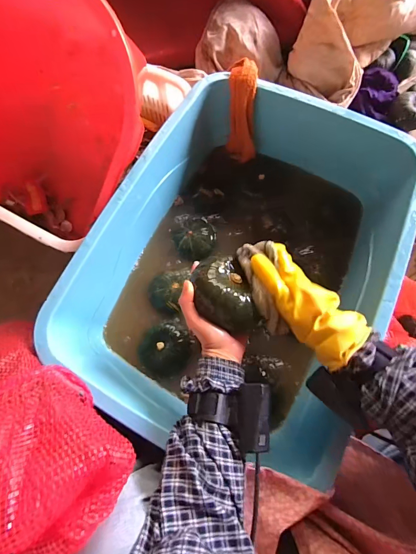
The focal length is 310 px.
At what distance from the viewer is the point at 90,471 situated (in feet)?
0.979

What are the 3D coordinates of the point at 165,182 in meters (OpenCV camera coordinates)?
(-0.084, -0.193, 0.593)

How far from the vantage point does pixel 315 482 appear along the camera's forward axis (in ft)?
1.308

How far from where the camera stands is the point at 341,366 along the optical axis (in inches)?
14.09

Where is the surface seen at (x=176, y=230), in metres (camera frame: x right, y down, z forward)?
(-0.069, -0.104, 0.654)

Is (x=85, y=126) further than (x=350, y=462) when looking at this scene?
Yes

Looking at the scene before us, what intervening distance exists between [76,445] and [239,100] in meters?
0.587

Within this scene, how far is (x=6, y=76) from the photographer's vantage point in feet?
1.966

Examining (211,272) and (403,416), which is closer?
(403,416)

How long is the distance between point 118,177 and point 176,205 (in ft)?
0.521

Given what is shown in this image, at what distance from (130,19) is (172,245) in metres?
0.780

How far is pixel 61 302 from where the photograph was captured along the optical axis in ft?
1.509

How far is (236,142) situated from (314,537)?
66.7 cm

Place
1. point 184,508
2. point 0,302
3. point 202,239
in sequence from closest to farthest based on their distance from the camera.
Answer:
point 184,508
point 202,239
point 0,302

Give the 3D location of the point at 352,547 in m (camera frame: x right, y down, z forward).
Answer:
(0.172, 0.319, 0.404)

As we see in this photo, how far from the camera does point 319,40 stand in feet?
2.030

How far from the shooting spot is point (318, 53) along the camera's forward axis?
0.634m

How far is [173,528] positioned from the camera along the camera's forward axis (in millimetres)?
316

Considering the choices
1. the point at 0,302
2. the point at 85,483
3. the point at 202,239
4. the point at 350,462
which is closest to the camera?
the point at 85,483

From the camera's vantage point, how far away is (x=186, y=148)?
1.974 ft

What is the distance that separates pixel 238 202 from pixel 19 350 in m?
0.493

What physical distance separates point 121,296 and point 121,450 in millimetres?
333

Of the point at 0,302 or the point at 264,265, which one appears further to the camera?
the point at 0,302
